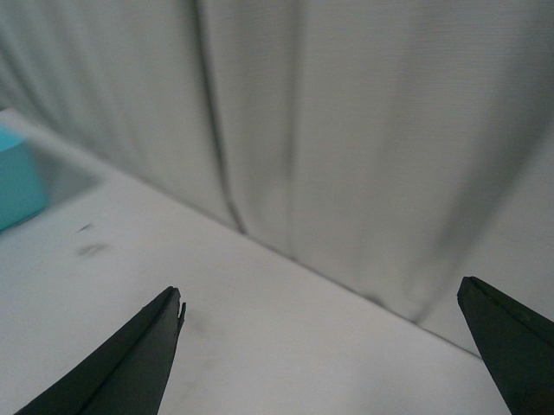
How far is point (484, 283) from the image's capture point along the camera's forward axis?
0.09 m

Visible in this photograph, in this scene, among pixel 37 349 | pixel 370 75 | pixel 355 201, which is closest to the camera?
pixel 370 75

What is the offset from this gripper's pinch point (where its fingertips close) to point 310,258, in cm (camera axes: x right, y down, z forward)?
(2.6, 2.5, 25.5)

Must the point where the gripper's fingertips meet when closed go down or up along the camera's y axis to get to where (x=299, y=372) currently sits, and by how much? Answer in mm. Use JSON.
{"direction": "down", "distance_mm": 125}

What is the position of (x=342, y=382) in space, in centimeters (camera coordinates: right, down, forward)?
(5.8, 15.4, 30.8)

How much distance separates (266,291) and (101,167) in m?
0.37

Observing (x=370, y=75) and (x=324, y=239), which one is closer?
(x=370, y=75)

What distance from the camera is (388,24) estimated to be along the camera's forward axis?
0.18 meters

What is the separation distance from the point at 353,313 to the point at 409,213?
15.2 centimetres

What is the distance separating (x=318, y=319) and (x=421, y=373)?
0.11m

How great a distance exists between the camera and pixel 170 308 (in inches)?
3.72

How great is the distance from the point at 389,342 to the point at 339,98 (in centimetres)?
24.5

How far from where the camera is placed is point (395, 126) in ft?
0.70

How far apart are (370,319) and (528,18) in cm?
28.6

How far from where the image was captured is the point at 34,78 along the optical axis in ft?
1.63

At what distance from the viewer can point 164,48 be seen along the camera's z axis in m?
0.28

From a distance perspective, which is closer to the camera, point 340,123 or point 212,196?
point 340,123

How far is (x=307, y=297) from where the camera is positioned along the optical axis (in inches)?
14.89

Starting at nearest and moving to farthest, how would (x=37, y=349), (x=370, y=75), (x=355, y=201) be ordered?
(x=370, y=75) < (x=355, y=201) < (x=37, y=349)

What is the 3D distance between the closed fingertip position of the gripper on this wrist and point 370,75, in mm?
149

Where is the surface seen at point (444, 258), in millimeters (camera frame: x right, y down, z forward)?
(126, 35, 259)

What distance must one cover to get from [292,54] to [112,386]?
20.2cm

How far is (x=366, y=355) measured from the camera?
32.7 cm

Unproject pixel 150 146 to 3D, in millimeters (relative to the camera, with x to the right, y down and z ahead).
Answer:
(-149, -76, 402)

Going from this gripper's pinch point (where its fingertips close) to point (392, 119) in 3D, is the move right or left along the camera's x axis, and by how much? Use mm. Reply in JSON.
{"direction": "right", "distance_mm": 63}

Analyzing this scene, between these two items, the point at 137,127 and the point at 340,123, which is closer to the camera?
the point at 340,123

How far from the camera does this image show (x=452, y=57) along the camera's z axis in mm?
180
